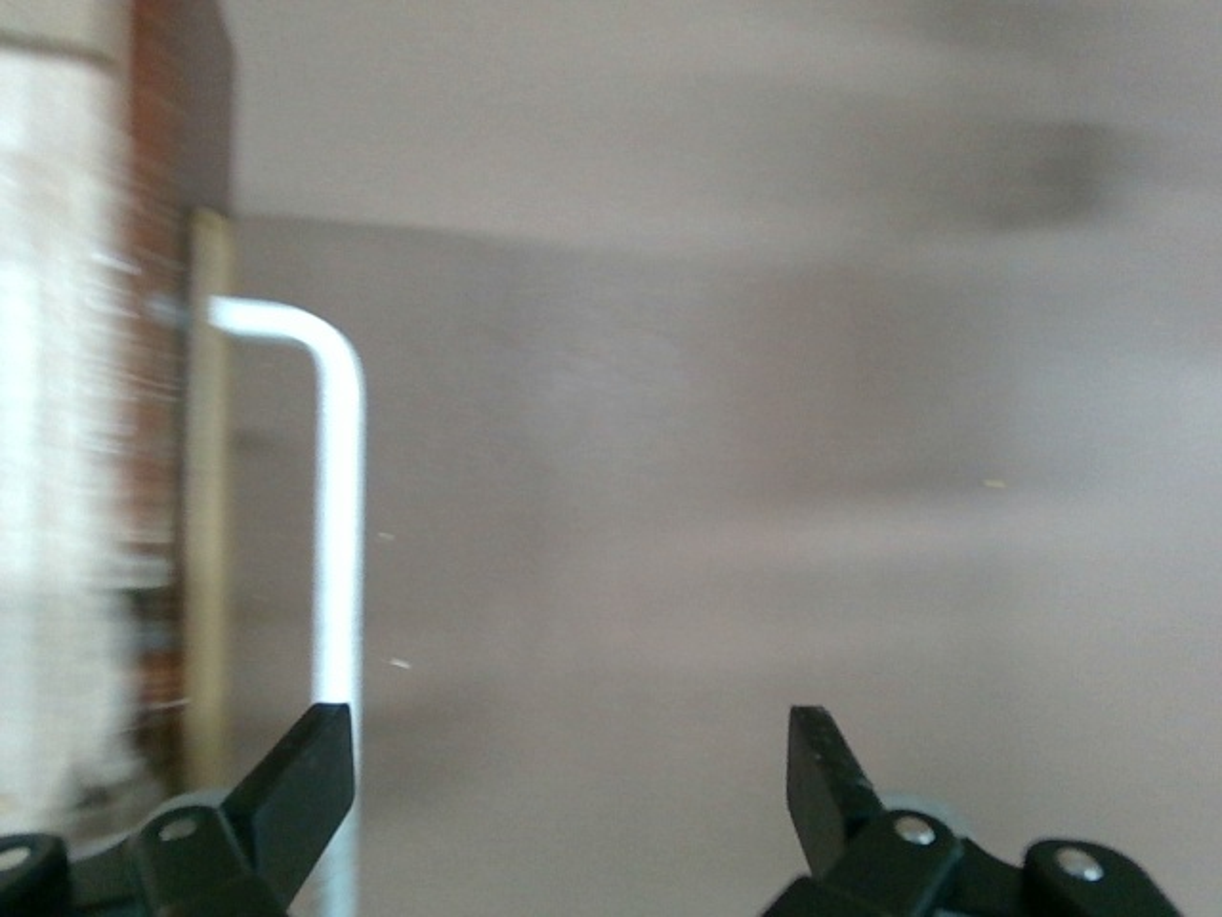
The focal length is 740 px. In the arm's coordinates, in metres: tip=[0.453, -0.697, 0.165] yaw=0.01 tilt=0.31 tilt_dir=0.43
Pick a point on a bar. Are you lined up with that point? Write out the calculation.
Bar: at (335, 556)
Spot straight below the gripper: (488, 621)
Offset right in the picture ≈ -0.065 m
Offset up in the picture ≈ 0.032 m
Picture right, in the arm's axes = (cos(yaw), sin(yaw)) = (cos(0.01), sin(0.01)) = (1.000, 0.010)
Picture up, in the arm's axes = (-sin(yaw), cos(yaw)) = (-0.010, 1.000)
Move = offset right × picture right + offset up × picture up = -0.065 × (1.000, 0.010) + 0.032 × (-0.010, 1.000) = (-0.065, 0.031) m
Target = tip + move = (0.453, -0.697) + (-0.065, 0.031) = (0.388, -0.666) m
Distance to move = √((-0.065)² + 0.031²) = 0.072 m
Lined up (within 0.02 m)? 0.072 ≥ 0.02, so no
